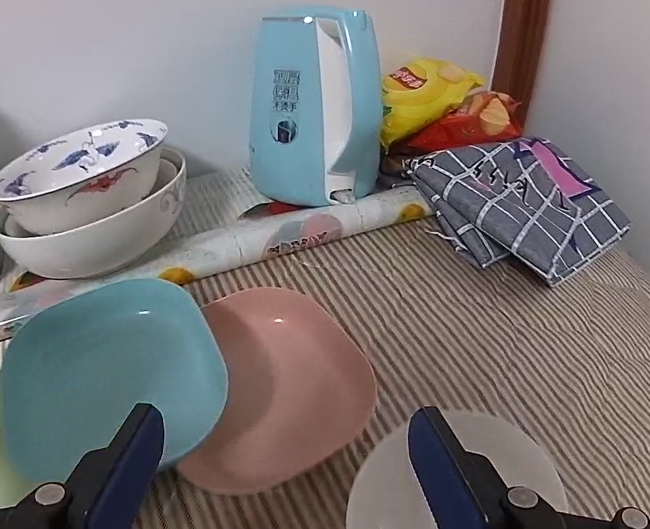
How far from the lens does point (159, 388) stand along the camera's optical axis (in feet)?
0.754

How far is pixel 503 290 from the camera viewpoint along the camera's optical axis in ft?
1.250

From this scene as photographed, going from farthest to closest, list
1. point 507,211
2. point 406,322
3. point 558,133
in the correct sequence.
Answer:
point 558,133 > point 507,211 > point 406,322

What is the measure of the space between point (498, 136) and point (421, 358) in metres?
0.306

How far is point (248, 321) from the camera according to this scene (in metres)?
0.316

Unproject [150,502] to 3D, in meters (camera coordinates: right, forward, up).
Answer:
(-0.105, 0.211, -0.144)

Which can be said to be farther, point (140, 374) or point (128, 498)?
point (140, 374)

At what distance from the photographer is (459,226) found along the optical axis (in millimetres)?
405

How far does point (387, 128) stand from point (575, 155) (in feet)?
1.221

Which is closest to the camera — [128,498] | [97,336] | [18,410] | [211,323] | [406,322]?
[128,498]

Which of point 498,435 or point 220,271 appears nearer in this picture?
point 498,435

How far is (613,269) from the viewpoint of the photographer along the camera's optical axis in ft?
1.421

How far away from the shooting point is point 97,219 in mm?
299

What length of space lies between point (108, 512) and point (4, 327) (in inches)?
12.26

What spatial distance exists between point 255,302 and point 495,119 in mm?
366

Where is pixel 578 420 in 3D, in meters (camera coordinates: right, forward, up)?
(0.206, 0.275, -0.118)

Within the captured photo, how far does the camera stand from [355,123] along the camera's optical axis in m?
0.335

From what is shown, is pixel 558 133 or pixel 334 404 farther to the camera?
pixel 558 133

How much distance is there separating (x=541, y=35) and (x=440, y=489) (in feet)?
2.476

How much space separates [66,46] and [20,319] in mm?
283

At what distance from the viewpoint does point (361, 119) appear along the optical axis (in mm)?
333

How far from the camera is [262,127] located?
410 millimetres

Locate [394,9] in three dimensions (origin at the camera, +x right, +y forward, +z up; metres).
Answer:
(0.103, 0.501, 0.354)
